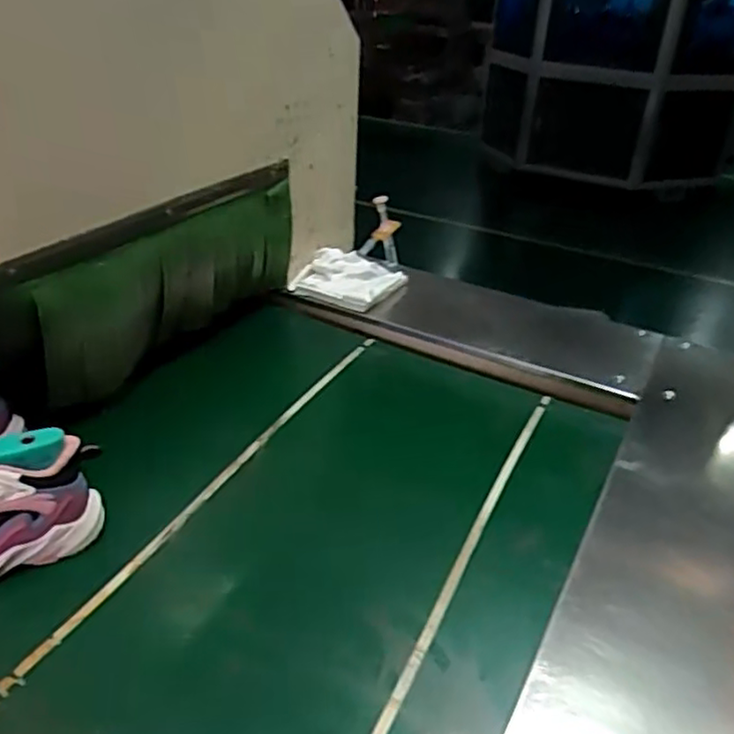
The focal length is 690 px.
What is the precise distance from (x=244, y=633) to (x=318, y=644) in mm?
74

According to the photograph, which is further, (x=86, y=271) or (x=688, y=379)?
(x=688, y=379)

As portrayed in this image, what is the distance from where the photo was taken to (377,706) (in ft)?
1.99

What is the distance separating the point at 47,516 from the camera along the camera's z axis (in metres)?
0.70

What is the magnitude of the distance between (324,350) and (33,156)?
58.7 cm

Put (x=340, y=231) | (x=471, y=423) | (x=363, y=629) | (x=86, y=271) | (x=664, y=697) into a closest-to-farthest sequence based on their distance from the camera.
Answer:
(x=664, y=697) < (x=363, y=629) < (x=86, y=271) < (x=471, y=423) < (x=340, y=231)

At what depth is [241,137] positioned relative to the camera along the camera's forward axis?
3.219 feet

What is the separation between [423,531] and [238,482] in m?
0.23

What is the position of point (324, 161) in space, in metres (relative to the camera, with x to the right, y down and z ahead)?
(-0.075, -0.359, 1.200)

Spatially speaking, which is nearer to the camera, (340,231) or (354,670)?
(354,670)

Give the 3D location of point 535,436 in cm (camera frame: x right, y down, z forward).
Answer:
(23.4, 9.6, 95.2)

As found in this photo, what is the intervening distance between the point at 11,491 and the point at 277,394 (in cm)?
44.8

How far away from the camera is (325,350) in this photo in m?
1.14

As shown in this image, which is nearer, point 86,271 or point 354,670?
point 354,670

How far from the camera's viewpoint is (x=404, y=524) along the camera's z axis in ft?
2.61

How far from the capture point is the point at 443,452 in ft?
2.96

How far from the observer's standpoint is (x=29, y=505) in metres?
0.68

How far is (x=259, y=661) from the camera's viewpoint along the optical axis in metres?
0.63

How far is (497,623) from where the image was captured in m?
0.69

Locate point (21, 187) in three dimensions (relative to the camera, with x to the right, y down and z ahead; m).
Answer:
(-0.332, -0.172, 0.659)

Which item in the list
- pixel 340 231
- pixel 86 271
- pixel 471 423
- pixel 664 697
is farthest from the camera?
pixel 340 231

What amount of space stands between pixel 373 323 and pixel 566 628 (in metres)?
0.64

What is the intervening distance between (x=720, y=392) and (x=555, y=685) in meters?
0.59
